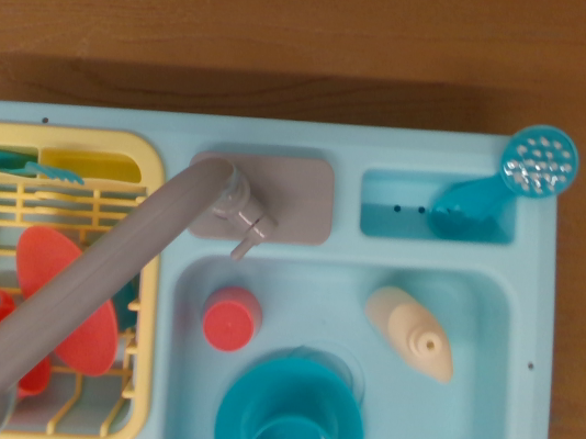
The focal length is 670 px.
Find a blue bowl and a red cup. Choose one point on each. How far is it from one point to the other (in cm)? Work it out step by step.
Blue bowl: at (293, 402), depth ≈ 43.8 cm
Red cup: at (36, 379), depth ≈ 41.5 cm
Difference across the image ≈ 16.0 cm
Depth difference = 43.8 - 41.5 = 2.3 cm
Straight-line distance = √(difference across the image² + depth difference²) = √(16.0² + 2.3²) = 16.2 cm
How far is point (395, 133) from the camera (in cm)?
40.1
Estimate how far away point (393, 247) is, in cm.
39.6
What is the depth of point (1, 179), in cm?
40.0
